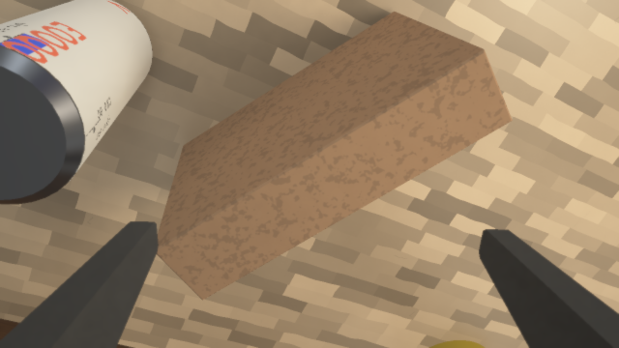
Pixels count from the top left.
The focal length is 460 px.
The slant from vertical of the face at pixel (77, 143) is 45°.
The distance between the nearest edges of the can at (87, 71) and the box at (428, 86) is 4.4cm.
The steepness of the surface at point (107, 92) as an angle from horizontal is 90°.
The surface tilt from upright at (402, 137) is 90°.
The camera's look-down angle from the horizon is 63°.
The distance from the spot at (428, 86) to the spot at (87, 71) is 12.2cm.
